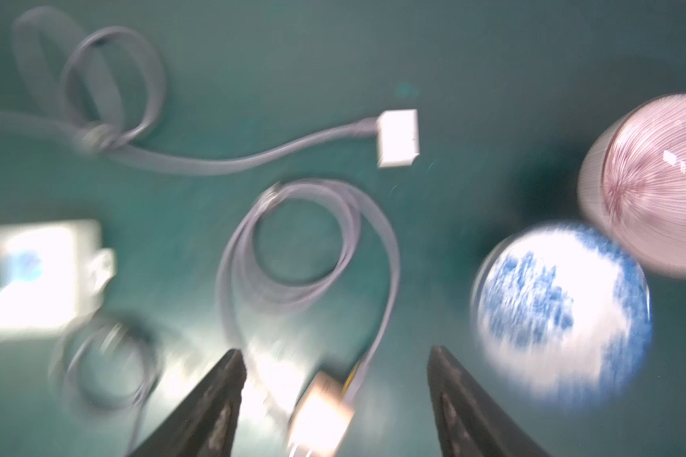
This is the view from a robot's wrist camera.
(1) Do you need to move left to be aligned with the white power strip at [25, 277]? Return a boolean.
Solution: True
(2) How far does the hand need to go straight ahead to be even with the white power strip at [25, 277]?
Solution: 121 millimetres.
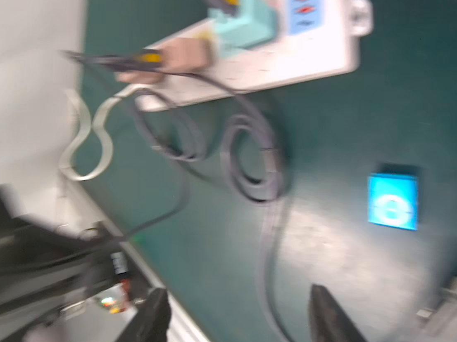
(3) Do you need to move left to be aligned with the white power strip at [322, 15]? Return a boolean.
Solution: False
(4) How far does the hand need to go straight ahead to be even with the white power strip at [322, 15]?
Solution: 185 millimetres.
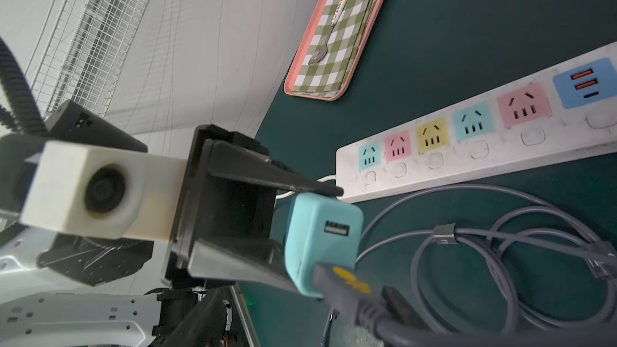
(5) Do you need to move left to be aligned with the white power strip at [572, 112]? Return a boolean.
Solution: False
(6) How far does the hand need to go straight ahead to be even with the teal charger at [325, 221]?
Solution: 27 millimetres.
